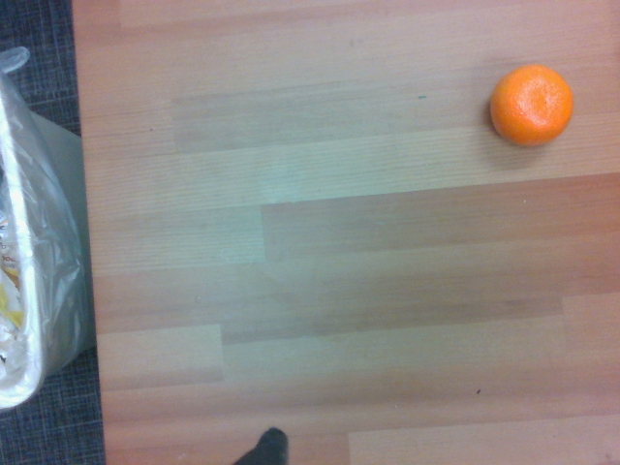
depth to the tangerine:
39 cm
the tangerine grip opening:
5 cm
